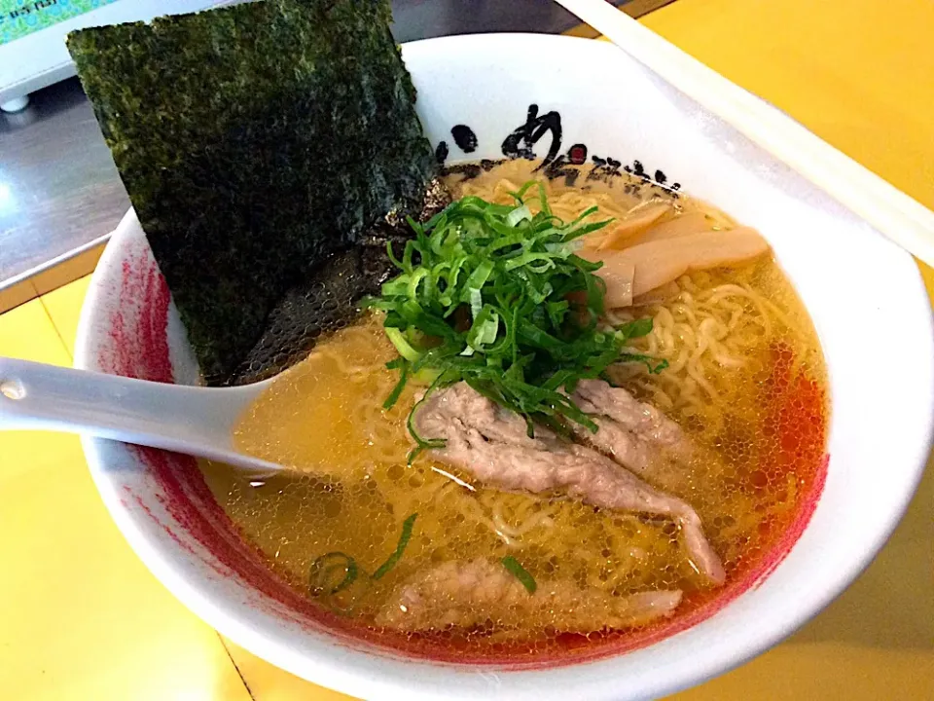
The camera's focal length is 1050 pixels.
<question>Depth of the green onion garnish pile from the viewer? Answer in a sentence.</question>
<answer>The depth is 26.8 centimetres.</answer>
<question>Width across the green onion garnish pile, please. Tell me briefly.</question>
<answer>About 7.4 centimetres.</answer>
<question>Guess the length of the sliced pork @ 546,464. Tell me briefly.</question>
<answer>Somewhere around 8.4 centimetres.</answer>
